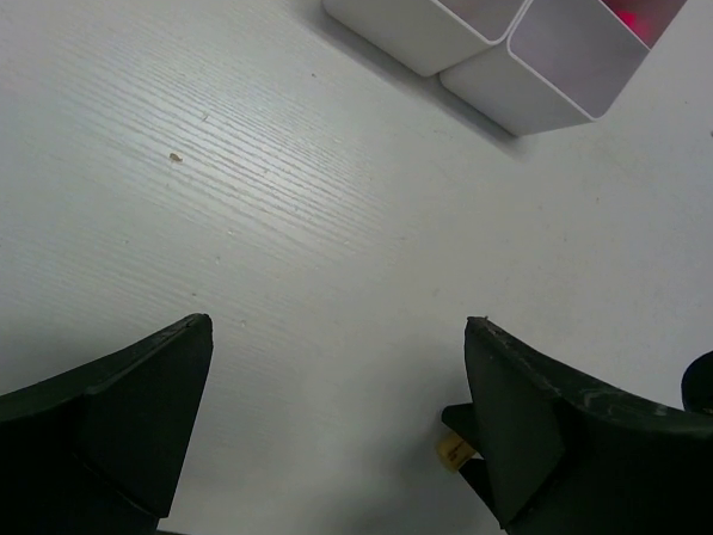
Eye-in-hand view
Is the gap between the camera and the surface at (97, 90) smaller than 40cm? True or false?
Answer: True.
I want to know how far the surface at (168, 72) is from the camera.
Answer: 26.2cm.
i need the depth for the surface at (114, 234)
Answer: 25.5cm.
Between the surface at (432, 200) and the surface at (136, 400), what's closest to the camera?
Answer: The surface at (136, 400).
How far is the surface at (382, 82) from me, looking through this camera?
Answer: 31.9cm.
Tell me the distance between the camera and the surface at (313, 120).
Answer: 30.0cm.
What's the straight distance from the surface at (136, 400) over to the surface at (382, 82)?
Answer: 27.7cm.
